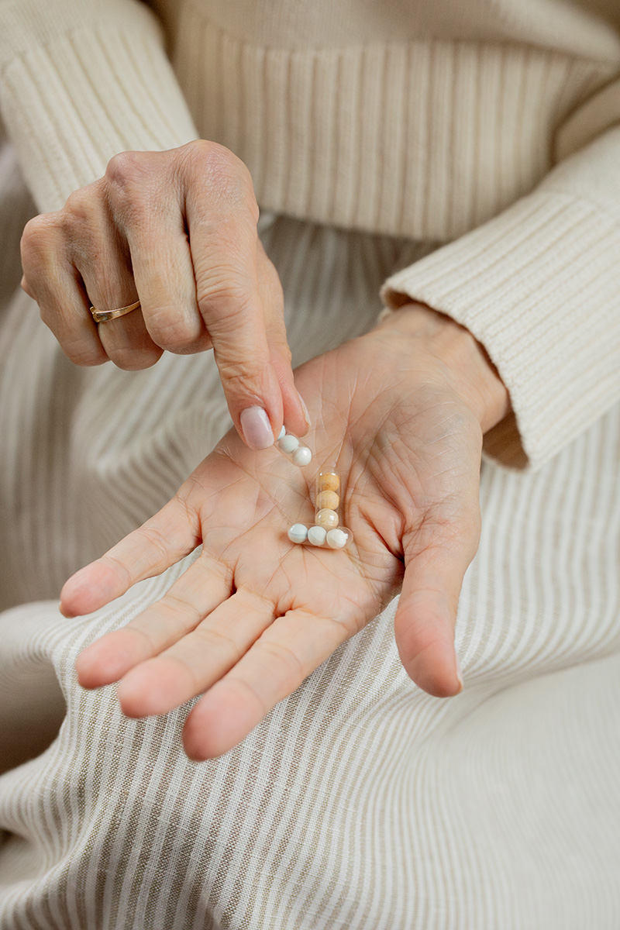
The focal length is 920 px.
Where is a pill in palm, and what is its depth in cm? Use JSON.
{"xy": [321, 535], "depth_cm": 30.1}
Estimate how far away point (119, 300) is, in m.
0.298
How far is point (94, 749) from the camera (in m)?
0.288
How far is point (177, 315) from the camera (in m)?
0.279
